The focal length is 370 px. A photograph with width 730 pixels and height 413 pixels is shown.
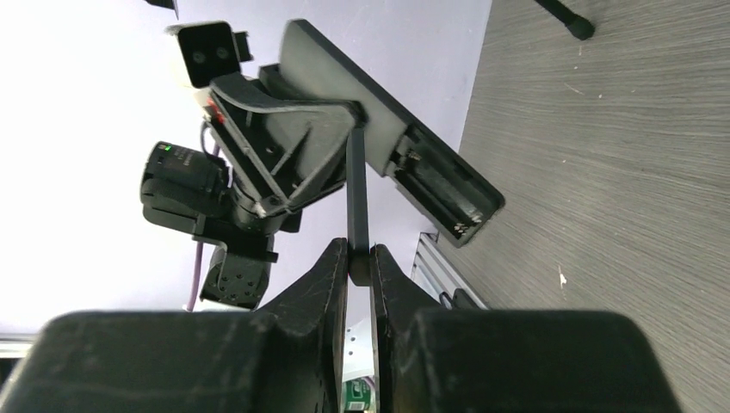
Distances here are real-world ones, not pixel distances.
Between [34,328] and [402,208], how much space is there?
786 mm

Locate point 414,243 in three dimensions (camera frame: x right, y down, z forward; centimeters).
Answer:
(10.2, 7.8, 80.3)

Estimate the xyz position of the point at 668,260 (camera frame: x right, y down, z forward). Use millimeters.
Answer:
(232, 40, 283)

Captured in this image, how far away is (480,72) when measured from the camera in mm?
607

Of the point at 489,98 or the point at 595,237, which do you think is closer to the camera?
the point at 595,237

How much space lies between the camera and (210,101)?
0.254 metres

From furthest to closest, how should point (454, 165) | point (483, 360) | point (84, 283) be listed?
1. point (84, 283)
2. point (454, 165)
3. point (483, 360)

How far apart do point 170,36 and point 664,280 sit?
1.337 ft

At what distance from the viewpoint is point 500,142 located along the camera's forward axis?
0.530 m

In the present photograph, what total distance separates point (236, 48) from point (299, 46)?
0.103m

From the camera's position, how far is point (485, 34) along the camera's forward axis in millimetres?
603

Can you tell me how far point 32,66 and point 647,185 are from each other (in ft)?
2.827

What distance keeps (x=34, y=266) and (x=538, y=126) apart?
2.992ft

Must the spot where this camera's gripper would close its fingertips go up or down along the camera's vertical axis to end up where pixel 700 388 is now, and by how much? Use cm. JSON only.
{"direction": "down", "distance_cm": 10.8}

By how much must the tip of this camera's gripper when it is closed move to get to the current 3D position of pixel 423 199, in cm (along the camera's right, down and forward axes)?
(3.1, -2.1, 3.3)

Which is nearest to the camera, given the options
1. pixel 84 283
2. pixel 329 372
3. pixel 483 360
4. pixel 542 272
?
pixel 483 360

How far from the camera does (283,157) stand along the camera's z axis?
228mm

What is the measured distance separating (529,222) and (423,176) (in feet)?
1.056

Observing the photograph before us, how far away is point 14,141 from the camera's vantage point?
2.083ft

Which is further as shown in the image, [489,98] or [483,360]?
[489,98]

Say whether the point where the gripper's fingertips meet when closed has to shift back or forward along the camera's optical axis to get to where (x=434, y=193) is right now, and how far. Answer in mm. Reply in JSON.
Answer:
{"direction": "forward", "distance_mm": 29}

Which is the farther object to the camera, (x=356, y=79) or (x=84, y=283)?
(x=84, y=283)

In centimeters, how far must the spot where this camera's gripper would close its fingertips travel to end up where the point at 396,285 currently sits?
5.5

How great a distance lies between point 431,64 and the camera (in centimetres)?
68.2

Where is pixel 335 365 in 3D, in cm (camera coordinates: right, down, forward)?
(-0.8, 4.0, 9.4)

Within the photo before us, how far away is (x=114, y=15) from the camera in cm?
59.6

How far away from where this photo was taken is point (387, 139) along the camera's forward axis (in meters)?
0.184
